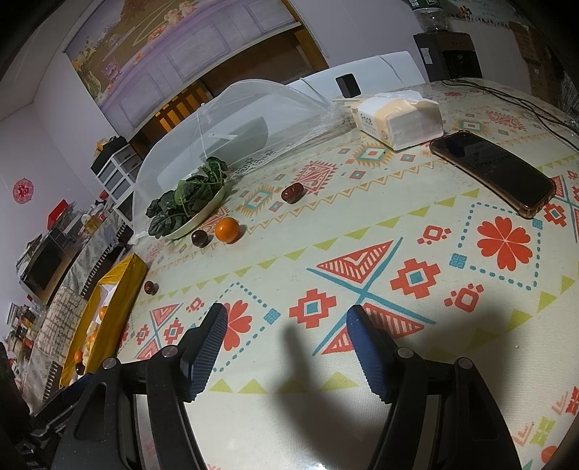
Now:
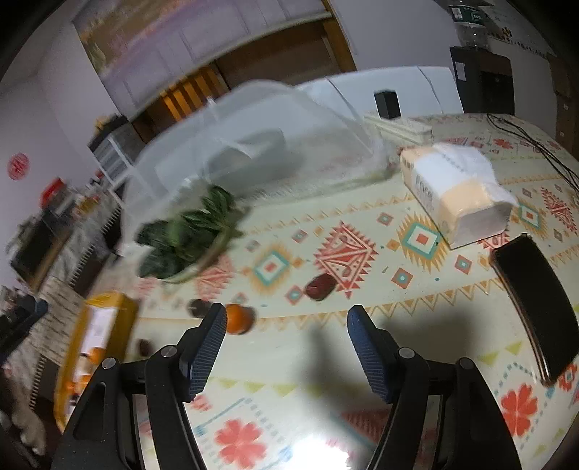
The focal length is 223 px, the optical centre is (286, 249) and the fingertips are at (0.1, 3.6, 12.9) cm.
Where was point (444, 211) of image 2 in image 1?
[378, 122]
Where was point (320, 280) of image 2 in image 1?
[292, 187]
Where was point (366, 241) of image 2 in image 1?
[329, 165]
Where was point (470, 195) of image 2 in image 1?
[395, 105]
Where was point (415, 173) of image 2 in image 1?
[359, 113]
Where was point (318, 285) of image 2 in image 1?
[291, 189]
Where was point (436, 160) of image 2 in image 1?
[372, 99]
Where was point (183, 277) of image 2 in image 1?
[187, 230]
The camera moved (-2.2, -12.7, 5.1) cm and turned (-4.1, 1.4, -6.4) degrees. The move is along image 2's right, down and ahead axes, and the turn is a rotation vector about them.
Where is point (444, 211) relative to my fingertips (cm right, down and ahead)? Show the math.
Match in image 1: (378, 122)
Lens distortion: too large to triangulate
Depth ~ 17.3 cm
Right of the camera ~ 15.4 cm
Down from the camera ~ -3.7 cm
Offset = (right, down, depth) - fingertips = (15.4, -3.7, 17.3) - (0.1, 3.6, 12.9) = (15.3, -7.3, 4.4) cm
Between the fingers? no
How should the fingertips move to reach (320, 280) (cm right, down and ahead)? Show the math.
Match in image 1: (292, 187)
Lens distortion: small
Without the rotation = (292, 187) rotated by (4.1, -1.4, 6.4) degrees = (295, 170)
Parallax in y = 170 - 280 = -110 px
Pixels from centre = 170 - 249 = -79 px
Depth = (focal length * move down - pixels from centre * move ahead) / parallax = (223 * (-12.7) - (-79) * 5.1) / (-110) = (-2832.1 - (-402.9)) / (-110) = -2429.2 / (-110) = 22.1 cm
Right of the camera = (x - centre x) * depth / focal length = (320 - 286) * 22.1 / 223 = 3.4 cm
Down from the camera = (y - centre y) * depth / focal length = (280 - 249) * 22.1 / 223 = 3.1 cm
Offset = (right, down, depth) - fingertips = (3.4, 3.1, 22.1) - (0.1, 3.6, 12.9) = (3.3, -0.5, 9.2) cm
Between the fingers? no
